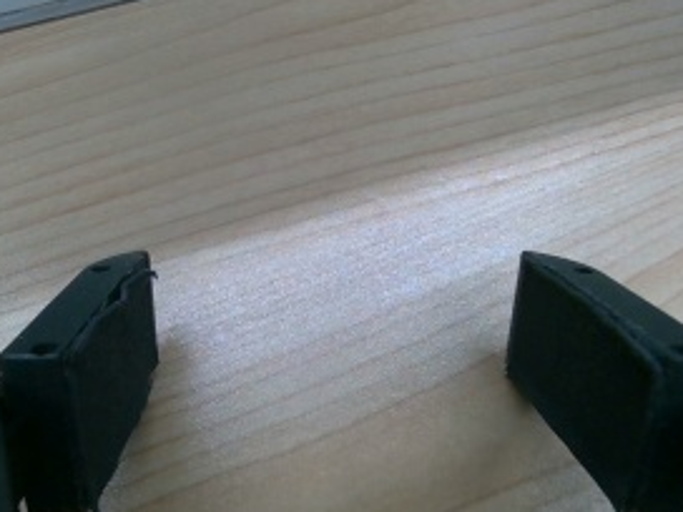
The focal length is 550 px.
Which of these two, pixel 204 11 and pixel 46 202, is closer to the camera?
pixel 46 202

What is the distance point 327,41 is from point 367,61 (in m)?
0.013

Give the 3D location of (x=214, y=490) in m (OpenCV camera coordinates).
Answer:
(-0.022, 0.040, 0.091)

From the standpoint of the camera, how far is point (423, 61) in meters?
0.150

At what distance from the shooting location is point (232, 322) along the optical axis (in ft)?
0.351

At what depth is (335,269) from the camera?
0.116m

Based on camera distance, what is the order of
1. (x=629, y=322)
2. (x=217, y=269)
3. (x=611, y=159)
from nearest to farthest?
(x=629, y=322) → (x=217, y=269) → (x=611, y=159)

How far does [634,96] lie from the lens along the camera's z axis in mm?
151

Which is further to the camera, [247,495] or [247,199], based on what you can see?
[247,199]

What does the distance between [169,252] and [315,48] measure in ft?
0.238

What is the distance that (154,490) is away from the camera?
9.0 cm

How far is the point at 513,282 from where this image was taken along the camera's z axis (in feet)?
0.390

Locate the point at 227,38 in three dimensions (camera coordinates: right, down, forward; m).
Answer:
(-0.032, -0.061, 0.148)

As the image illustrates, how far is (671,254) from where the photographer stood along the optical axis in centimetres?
12.6

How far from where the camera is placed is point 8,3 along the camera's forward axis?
0.135m

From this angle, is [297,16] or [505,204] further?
[297,16]

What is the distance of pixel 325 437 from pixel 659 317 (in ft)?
0.182

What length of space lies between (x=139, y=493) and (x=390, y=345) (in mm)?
53

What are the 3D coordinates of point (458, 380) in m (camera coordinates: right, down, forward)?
(0.022, 0.024, 0.107)

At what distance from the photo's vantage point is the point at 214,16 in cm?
15.2

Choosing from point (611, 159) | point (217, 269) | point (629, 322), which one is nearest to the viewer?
point (629, 322)

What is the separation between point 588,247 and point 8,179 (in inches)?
5.19

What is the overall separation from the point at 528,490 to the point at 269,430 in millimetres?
46
